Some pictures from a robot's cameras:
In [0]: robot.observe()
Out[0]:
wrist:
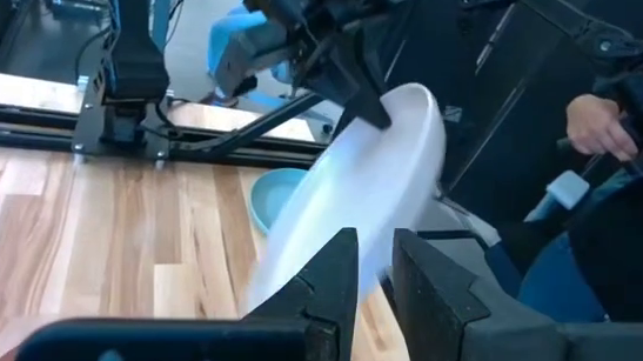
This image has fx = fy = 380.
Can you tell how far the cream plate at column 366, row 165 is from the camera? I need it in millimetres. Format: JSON {"result_mm": 294}
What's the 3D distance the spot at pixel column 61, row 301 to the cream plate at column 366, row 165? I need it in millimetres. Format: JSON {"result_mm": 359}
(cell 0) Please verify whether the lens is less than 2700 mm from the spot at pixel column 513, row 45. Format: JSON {"result": true}
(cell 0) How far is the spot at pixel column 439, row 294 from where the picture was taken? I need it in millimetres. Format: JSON {"result_mm": 67}
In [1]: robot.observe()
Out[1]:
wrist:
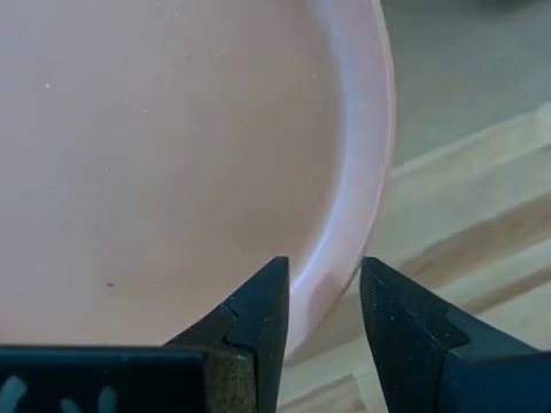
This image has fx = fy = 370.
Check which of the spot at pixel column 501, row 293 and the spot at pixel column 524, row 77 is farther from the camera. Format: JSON {"result": "spot at pixel column 501, row 293"}
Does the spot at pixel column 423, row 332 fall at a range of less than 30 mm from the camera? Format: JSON {"result": false}
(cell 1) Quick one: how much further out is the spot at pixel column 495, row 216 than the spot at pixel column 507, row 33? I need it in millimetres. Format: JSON {"result_mm": 180}
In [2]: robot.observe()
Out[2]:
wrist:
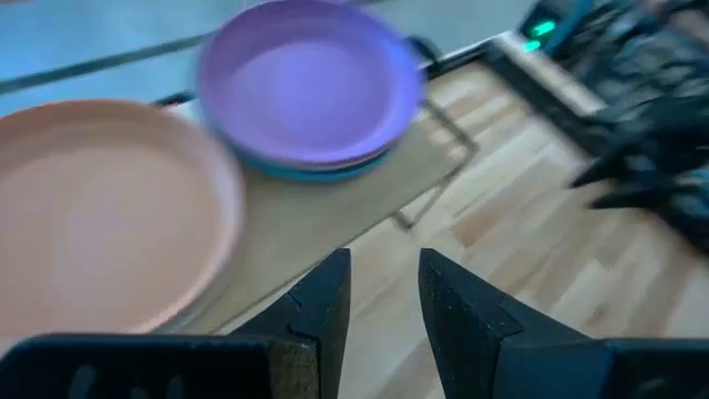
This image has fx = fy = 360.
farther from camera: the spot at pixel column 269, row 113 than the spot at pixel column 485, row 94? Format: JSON {"result": false}
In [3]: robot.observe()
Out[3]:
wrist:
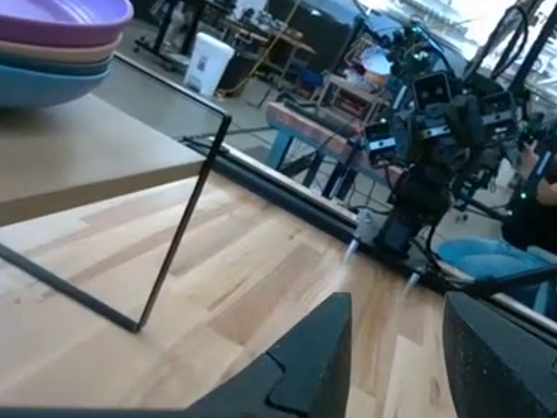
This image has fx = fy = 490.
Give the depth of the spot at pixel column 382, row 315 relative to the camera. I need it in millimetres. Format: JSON {"result_mm": 580}
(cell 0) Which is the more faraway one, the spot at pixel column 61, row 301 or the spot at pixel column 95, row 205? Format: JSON {"result": "spot at pixel column 95, row 205"}
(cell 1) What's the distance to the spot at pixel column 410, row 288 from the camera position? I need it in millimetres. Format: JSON {"result_mm": 81}
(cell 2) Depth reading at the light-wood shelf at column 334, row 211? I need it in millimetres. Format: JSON {"result_mm": 311}
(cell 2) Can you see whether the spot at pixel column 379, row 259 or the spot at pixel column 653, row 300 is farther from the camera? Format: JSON {"result": "spot at pixel column 653, row 300"}
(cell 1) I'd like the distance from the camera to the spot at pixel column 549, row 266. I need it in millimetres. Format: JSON {"result_mm": 346}
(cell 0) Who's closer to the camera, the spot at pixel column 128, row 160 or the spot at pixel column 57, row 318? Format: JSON {"result": "spot at pixel column 57, row 318"}
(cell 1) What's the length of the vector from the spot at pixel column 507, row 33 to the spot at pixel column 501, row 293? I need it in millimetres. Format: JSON {"result_mm": 278}
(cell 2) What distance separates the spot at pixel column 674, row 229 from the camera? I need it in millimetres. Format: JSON {"result_mm": 633}
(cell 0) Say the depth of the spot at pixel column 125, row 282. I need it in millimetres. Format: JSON {"result_mm": 454}
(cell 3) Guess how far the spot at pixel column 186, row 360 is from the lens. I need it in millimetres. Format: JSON {"result_mm": 377}
